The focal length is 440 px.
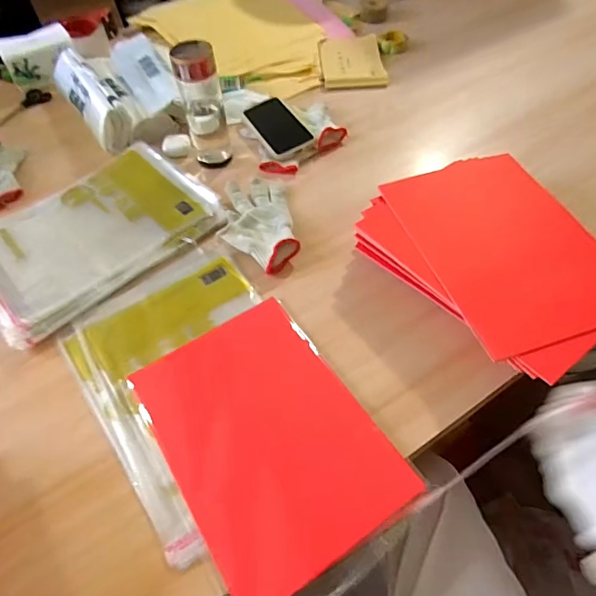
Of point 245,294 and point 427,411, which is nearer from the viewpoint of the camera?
point 427,411

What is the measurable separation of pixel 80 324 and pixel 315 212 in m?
0.373

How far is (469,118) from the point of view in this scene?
0.861m

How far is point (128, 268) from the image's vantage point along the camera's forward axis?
62.8 cm

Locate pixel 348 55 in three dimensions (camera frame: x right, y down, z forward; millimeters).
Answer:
(109, -528, 964)

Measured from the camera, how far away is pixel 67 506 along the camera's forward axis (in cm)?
45.9

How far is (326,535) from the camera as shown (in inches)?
17.18

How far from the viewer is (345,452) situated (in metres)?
0.480

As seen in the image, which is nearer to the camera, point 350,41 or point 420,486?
point 420,486

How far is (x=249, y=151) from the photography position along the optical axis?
2.628 feet

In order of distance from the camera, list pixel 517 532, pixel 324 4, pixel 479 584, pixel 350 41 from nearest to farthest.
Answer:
pixel 479 584 < pixel 517 532 < pixel 350 41 < pixel 324 4

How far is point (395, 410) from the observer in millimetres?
508

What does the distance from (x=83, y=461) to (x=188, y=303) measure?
22.2 centimetres

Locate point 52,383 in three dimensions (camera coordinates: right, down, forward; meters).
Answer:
(-0.298, 0.104, 0.539)

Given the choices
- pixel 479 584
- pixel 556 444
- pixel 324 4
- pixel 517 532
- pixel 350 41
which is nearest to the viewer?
pixel 556 444

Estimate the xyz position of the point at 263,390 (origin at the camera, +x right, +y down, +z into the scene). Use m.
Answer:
(-0.042, 0.111, 0.531)

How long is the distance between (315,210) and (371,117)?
28.3cm

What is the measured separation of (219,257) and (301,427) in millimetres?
271

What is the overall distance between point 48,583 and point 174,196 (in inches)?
21.22

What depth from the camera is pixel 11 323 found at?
0.568 meters

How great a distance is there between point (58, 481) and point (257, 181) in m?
0.499

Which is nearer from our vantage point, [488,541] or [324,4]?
[488,541]

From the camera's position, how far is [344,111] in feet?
2.775
